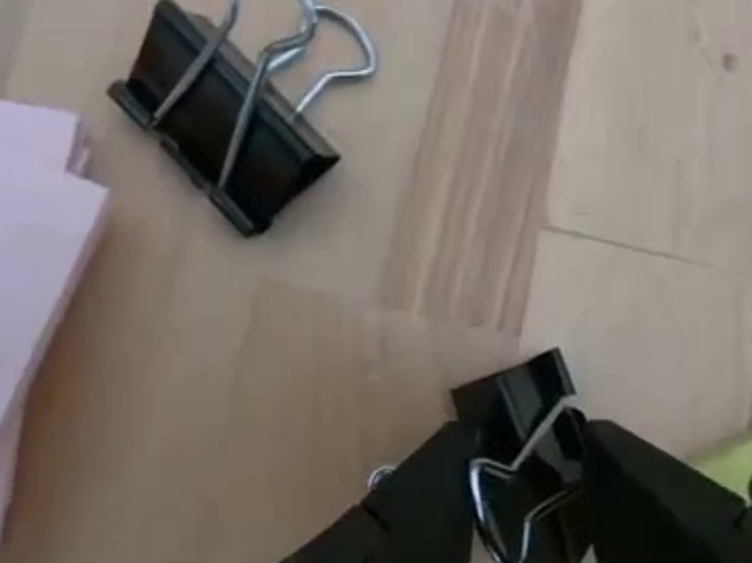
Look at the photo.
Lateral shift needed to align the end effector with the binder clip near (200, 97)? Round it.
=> left by 2 in
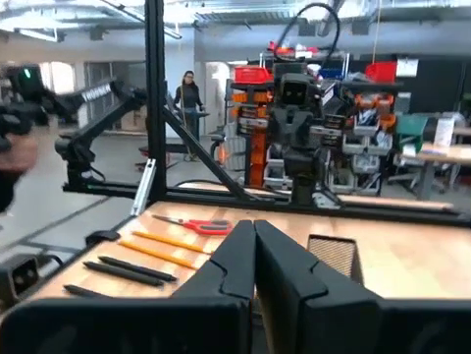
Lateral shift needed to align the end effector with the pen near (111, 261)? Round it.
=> left by 7 in
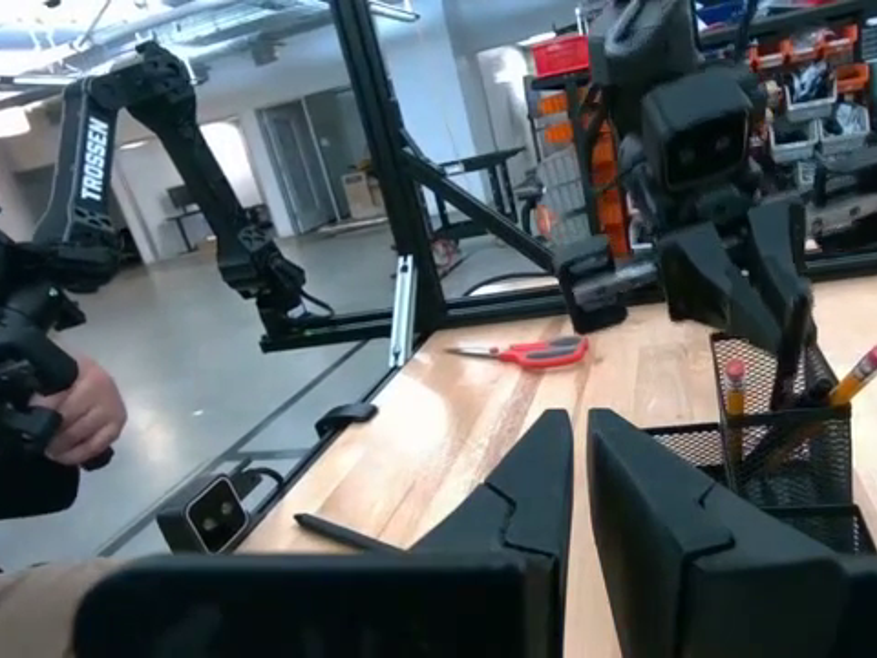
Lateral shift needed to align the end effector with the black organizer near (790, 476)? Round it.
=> right by 4 in
